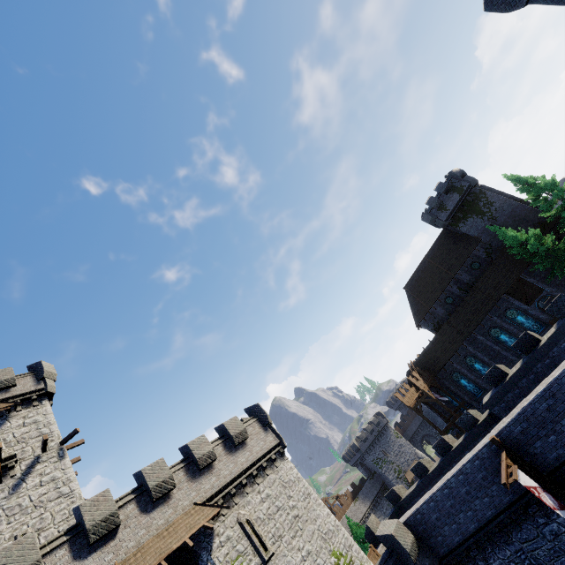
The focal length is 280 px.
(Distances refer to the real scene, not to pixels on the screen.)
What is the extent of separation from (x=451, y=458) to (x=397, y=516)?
733 cm

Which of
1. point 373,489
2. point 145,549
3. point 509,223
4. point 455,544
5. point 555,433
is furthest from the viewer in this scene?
point 373,489

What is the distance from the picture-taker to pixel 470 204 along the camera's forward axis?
39750 millimetres

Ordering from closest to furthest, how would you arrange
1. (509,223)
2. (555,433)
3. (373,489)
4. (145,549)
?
(145,549) → (555,433) → (509,223) → (373,489)

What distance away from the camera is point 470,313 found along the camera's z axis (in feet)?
126

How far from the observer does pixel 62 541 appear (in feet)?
42.0

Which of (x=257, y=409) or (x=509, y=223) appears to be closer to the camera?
(x=257, y=409)

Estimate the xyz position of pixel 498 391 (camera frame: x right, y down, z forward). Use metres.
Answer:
(14.52, 7.33, 19.00)

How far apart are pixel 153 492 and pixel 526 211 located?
48223 mm

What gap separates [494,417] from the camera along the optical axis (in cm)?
1945

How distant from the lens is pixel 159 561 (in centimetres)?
1305

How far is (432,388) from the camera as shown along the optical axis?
41281 millimetres

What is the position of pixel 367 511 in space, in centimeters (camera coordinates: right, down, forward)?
(1678, 4513, 5566)

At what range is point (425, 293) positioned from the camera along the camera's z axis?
44.6 meters

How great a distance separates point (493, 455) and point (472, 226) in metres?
32.9

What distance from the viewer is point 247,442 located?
20891 millimetres

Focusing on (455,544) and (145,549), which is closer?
(145,549)

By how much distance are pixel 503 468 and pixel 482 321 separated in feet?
90.8

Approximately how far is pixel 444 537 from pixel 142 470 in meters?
19.3

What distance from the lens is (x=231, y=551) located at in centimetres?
1541

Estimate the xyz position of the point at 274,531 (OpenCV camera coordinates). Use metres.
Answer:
(-0.45, 15.02, 17.08)

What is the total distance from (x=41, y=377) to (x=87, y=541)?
16189 mm

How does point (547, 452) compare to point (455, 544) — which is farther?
point (455, 544)
